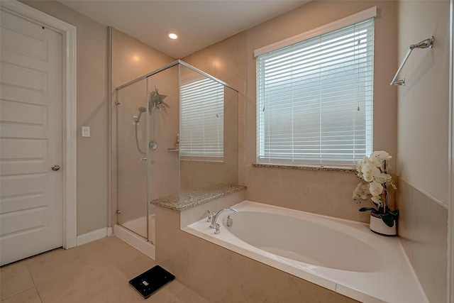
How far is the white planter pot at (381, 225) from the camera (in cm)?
128.5
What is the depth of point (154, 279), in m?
1.37
